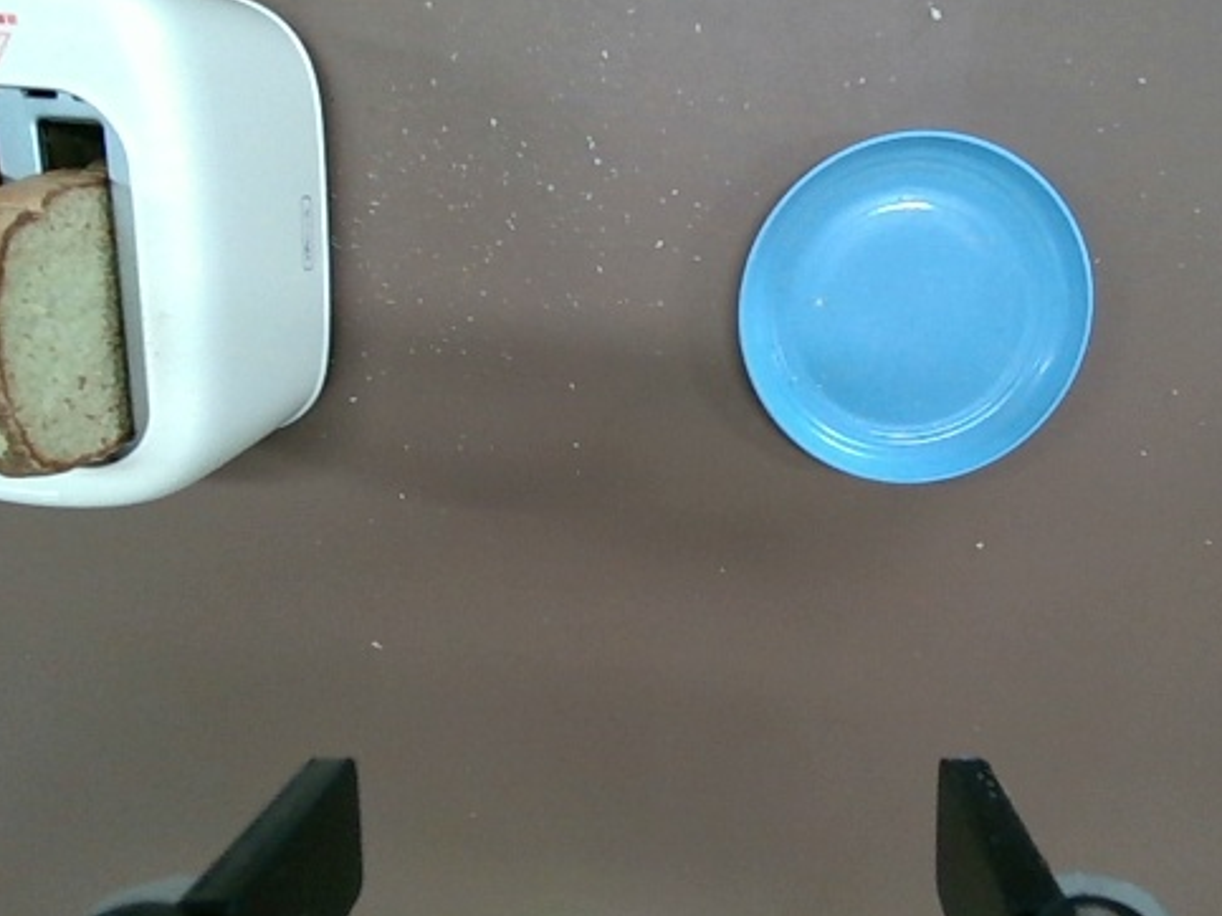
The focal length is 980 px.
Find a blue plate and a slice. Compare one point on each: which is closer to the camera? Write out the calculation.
Blue plate: at (917, 294), depth ~ 56.0 cm
Slice: at (34, 347), depth ~ 34.3 cm
Depths: 34.3 < 56.0
Closer to the camera: slice
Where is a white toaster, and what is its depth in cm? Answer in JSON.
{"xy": [39, 56], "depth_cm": 36.4}
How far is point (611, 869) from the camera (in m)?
0.663
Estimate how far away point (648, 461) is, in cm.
58.7
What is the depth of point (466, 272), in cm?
55.2
